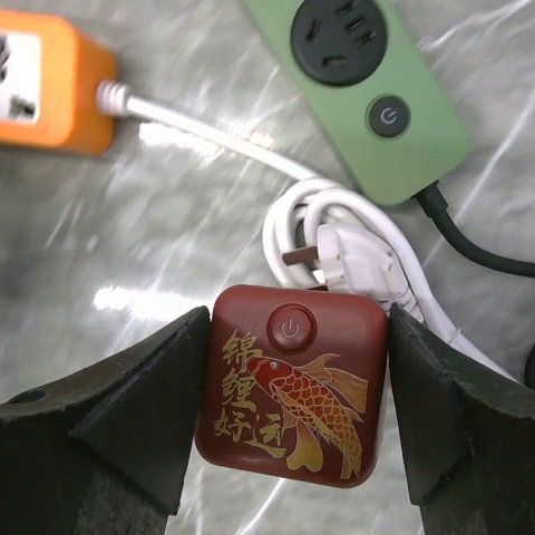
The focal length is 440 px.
Q: One statement says the green power strip is right of the image centre; another says it is left. Which should be accepted, the second or the first?
A: The first.
Q: Dragging a cursor across the photo from the left edge to the right edge, which would it pass first, the red plug cube located at (295, 367) or the green power strip?
A: The red plug cube.
